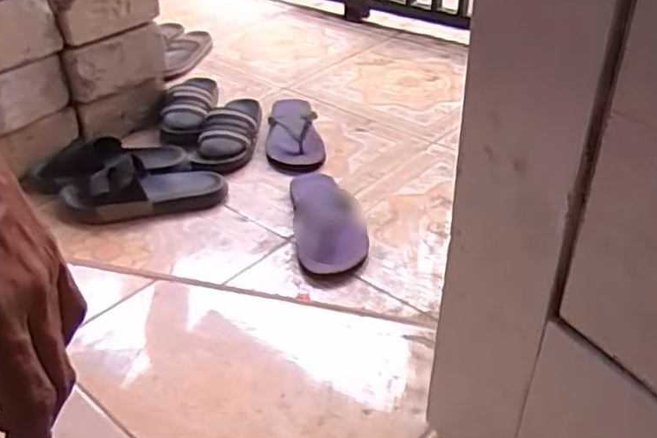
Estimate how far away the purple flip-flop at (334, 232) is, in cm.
106.9
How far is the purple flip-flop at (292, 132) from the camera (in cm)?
132.3
